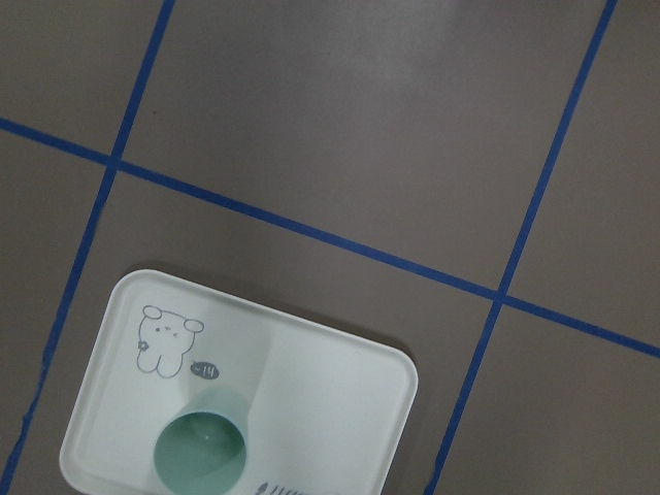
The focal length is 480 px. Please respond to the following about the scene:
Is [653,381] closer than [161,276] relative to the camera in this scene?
No

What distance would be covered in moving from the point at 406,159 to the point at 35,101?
1.135 ft

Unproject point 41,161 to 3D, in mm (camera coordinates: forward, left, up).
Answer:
(429, 261, 76)

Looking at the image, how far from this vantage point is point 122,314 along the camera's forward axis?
0.430 metres

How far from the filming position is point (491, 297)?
460 mm

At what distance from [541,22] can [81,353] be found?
1.772 feet

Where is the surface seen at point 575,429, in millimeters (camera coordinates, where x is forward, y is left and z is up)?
(465, -241, -180)

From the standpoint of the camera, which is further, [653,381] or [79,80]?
[653,381]

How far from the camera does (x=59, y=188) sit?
0.430 metres

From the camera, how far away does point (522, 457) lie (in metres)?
0.460

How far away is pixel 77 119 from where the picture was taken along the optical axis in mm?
434

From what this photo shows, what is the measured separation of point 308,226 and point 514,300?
211 millimetres

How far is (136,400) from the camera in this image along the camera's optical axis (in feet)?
1.405

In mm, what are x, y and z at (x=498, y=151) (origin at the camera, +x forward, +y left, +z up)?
(466, -165, 93)

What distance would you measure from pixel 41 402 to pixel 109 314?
0.098 m

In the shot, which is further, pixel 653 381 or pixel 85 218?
pixel 653 381

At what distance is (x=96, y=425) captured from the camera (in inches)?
16.72

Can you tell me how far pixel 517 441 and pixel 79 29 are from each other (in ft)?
1.859

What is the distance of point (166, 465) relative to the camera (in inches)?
16.30

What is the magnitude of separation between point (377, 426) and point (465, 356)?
0.351ft

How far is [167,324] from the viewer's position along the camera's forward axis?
43.2cm
